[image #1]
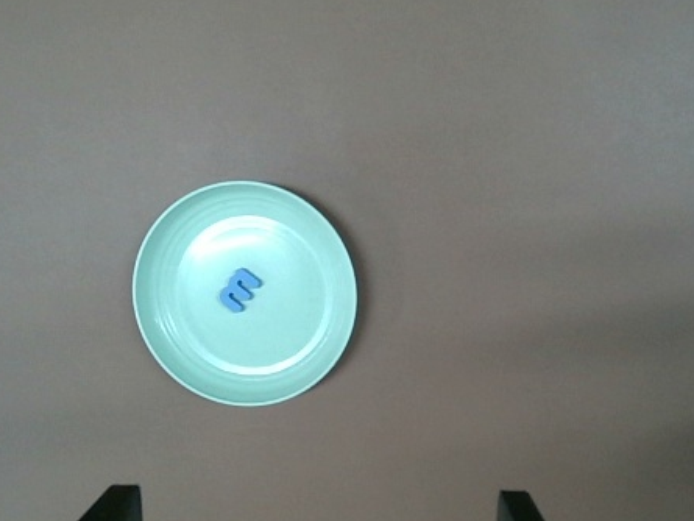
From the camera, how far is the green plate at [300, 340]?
546 mm from the camera.
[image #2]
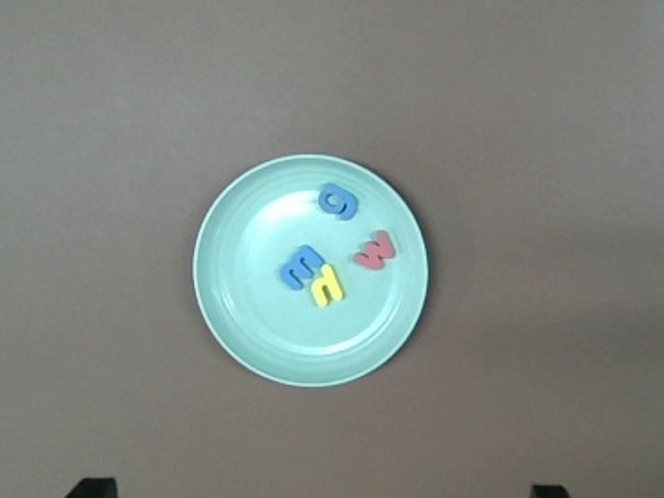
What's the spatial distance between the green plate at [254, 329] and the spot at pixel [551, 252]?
Straight line: 269 mm.
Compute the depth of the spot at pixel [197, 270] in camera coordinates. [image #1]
Roughly 552 mm from the viewpoint.
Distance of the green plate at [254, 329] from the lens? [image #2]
Roughly 620 mm from the viewpoint.
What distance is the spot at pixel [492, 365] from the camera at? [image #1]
Estimated at 542 mm.
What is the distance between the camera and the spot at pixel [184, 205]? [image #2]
Roughly 622 mm.
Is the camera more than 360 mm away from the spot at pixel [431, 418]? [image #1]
Yes
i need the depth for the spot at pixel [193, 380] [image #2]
I'd say 639 mm.
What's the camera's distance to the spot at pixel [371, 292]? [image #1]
545 mm.
